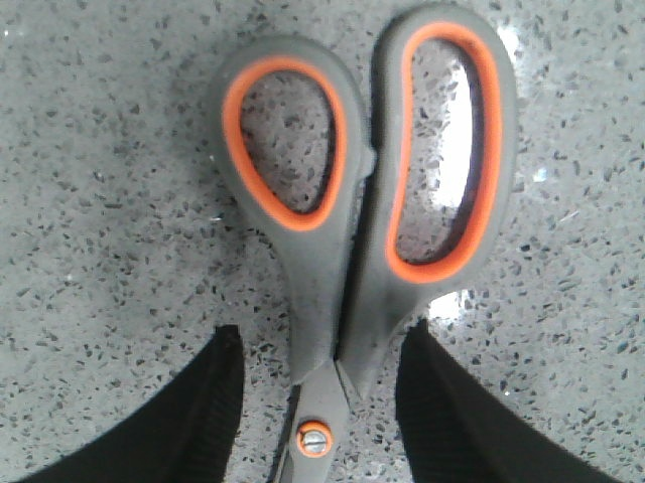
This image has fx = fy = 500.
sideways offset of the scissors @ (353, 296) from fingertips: 0.3 inches right
